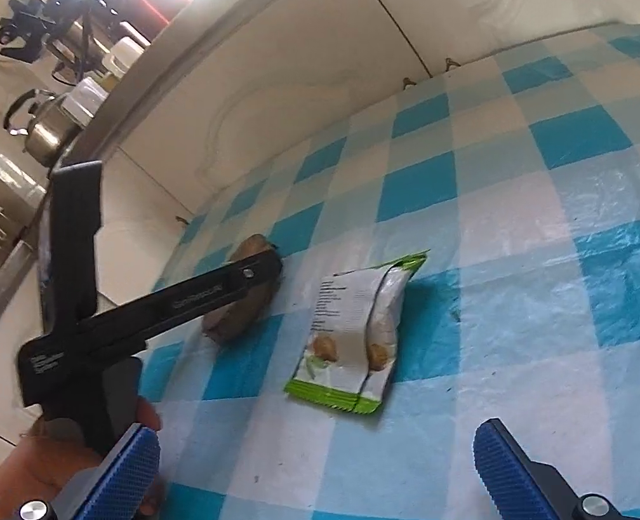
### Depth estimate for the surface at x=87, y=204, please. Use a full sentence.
The depth of the surface at x=87, y=204 is 16.9 centimeters.

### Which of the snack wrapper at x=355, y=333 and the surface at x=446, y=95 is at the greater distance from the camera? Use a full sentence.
Of the pair the snack wrapper at x=355, y=333 and the surface at x=446, y=95, the one farther out is the surface at x=446, y=95.

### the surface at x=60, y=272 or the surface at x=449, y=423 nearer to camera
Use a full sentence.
Between the surface at x=60, y=272 and the surface at x=449, y=423, the one that comes first in depth is the surface at x=449, y=423.

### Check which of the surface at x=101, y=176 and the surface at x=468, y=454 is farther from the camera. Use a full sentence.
Of the surface at x=101, y=176 and the surface at x=468, y=454, the one with the larger depth is the surface at x=101, y=176.

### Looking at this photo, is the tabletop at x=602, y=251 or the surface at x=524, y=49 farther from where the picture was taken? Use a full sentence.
Seen from the camera, of the tabletop at x=602, y=251 and the surface at x=524, y=49 the further one is the surface at x=524, y=49.

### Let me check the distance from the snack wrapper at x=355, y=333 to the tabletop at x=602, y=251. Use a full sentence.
The vector from the snack wrapper at x=355, y=333 to the tabletop at x=602, y=251 has a length of 11.6 centimeters.

